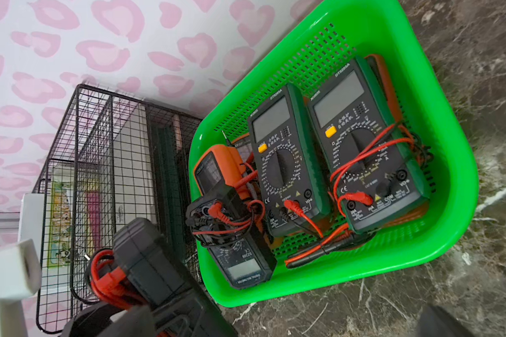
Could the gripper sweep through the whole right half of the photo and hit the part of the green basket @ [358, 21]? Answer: Yes
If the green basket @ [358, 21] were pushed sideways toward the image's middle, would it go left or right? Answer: Left
